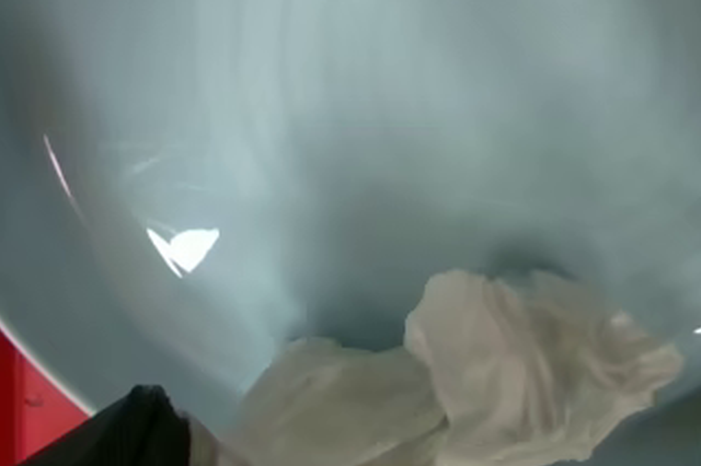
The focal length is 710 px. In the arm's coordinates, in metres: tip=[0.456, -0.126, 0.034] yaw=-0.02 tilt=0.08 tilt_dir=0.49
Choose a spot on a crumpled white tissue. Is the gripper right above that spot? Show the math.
Crumpled white tissue: at (458, 401)
Where the gripper would land: (435, 359)
Gap right in the picture: about 0.003 m
Gap up in the picture: about -0.004 m
Picture right, in the arm's axes = (cos(yaw), sin(yaw)) = (cos(-0.02), sin(-0.02)) = (1.000, -0.020)
Picture up, in the arm's axes = (-sin(yaw), cos(yaw)) = (0.020, 1.000)
Move = gap right * picture right + gap up * picture up = 0.003 * (1.000, -0.020) + (-0.004) * (0.020, 1.000) = (0.003, -0.004) m
Target = tip + move = (0.456, -0.126) + (0.003, -0.004) = (0.459, -0.130) m
Distance to move = sqrt(0.003^2 + (-0.004)^2) = 0.005 m
Lined up (within 0.02 m)? 0.005 < 0.02, so yes
